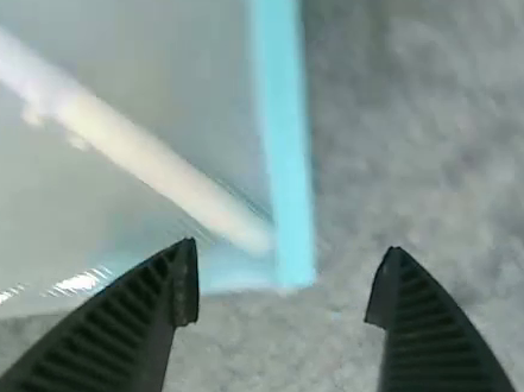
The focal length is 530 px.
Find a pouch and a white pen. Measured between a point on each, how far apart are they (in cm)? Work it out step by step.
Pouch: pixel (271, 67), depth ≈ 14.9 cm
White pen: pixel (86, 115), depth ≈ 15.1 cm
Offset in the image plane ≈ 5.4 cm
Depth offset = 15.1 - 14.9 = 0.2 cm
Distance = √(offset in the image plane² + depth offset²) = √(5.4² + 0.2²) = 5.4 cm
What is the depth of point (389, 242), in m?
0.17
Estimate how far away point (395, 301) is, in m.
0.11
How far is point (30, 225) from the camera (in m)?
0.16
